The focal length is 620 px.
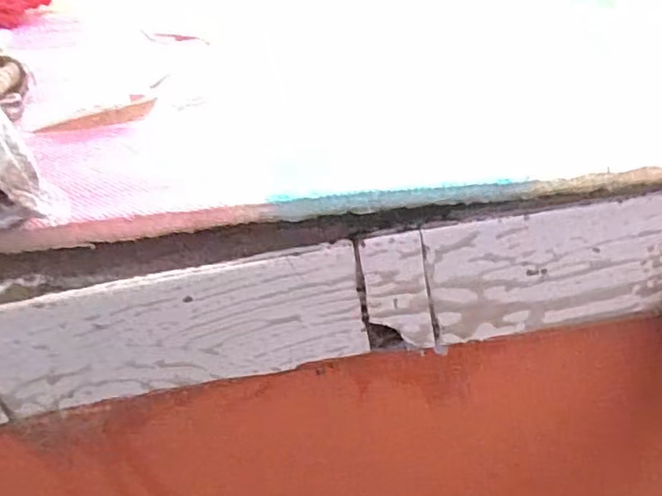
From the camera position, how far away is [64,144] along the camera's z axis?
0.892 ft

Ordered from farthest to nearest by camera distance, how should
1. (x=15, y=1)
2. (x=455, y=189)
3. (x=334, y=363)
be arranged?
(x=15, y=1) > (x=334, y=363) > (x=455, y=189)

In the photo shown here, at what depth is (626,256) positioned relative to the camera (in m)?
0.238

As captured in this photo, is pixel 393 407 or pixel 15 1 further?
pixel 15 1

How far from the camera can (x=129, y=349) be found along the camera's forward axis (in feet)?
0.802

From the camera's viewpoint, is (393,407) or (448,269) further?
(393,407)

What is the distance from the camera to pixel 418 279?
23.8 centimetres

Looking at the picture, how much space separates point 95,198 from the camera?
23.3 cm

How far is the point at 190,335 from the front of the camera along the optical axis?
24.3cm

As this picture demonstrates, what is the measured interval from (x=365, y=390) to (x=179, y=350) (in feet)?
0.276

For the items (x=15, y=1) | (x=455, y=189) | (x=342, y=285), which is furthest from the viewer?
(x=15, y=1)

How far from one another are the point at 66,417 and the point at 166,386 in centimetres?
4.4

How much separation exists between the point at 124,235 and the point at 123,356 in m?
0.053

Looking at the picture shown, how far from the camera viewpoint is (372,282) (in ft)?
0.779

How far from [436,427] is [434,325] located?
7.5cm

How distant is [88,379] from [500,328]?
0.563 ft

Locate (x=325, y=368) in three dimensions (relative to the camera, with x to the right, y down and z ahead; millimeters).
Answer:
(-2, 53, 265)

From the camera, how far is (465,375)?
278 millimetres

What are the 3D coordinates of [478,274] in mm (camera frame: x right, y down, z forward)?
(59, 11, 240)

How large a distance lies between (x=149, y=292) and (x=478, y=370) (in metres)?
0.149

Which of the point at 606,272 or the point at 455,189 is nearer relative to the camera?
the point at 455,189

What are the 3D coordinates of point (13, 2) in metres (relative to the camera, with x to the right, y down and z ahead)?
(-0.208, -0.158, 0.452)

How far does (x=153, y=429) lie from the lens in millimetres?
275
